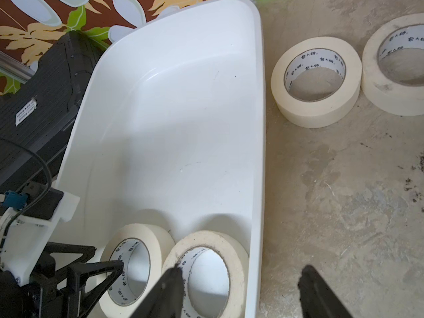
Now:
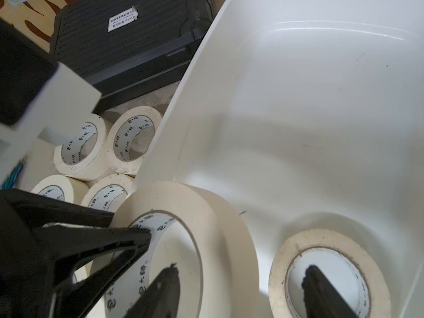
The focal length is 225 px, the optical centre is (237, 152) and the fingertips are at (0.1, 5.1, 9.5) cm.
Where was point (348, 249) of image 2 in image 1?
[211, 242]
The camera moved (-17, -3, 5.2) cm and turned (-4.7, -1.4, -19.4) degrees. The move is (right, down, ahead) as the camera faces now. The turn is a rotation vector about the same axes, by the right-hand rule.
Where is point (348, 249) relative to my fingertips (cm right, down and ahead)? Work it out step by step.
Match in image 1: (211, 242)
Lens distortion: small
Corrected for the turn = (211, 242) rotated by (4.7, 1.4, 19.4) degrees = (193, 209)
Shift in x = 193 - 348 = -155 px
Pixels from centre = 193 - 237 = -44 px
Depth = (focal length × move right - pixels from centre × move ahead) / shift = (225 × (-17) - (-44) × 5.2) / (-155) = (-3825 - (-228.8)) / (-155) = -3596.2 / (-155) = 23.2 cm
Right of the camera ≈ 11.4 cm
Down from the camera ≈ 9.4 cm
From the fingertips = (right, down, depth) - fingertips = (11.4, 9.4, 23.2) - (0.1, 5.1, 9.5) = (11.3, 4.3, 13.7) cm
Between the fingers? no
